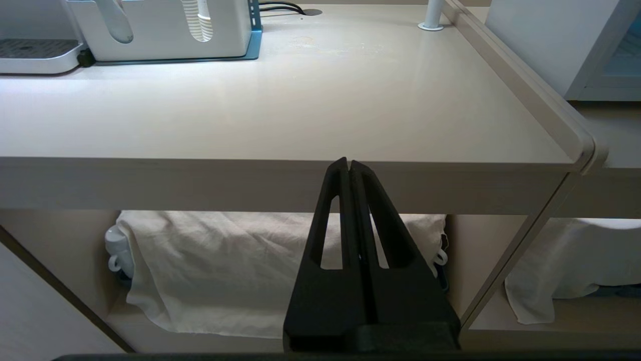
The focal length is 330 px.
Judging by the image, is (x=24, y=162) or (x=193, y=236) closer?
(x=24, y=162)

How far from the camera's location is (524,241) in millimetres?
516

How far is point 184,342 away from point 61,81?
2.041 ft

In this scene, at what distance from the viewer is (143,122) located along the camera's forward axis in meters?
0.456

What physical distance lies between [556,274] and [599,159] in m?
0.455

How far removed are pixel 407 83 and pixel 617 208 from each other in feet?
1.122

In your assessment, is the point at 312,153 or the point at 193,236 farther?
the point at 193,236

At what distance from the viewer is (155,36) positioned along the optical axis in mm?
576

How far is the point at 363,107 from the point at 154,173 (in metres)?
0.298

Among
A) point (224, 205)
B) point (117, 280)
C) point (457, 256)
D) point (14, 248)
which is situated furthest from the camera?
point (117, 280)

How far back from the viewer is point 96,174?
0.416 meters

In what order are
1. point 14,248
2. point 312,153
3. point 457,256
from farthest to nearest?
point 457,256
point 14,248
point 312,153

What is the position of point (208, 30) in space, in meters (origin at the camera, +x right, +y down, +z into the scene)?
(-0.199, -0.274, 0.579)

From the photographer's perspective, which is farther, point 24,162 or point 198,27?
point 198,27

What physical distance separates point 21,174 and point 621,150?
2.508 feet

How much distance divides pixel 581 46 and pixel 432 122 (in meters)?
0.216

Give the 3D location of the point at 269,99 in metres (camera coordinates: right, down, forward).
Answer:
(-0.079, -0.131, 0.501)

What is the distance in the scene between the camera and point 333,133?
0.434 meters

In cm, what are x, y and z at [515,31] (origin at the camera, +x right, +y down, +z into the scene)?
(34.8, -27.5, 58.4)

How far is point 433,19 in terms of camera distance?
2.379 ft

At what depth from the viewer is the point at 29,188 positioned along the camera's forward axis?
43.8 cm

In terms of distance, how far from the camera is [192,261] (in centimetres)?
74.1

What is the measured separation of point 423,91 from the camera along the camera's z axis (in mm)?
521
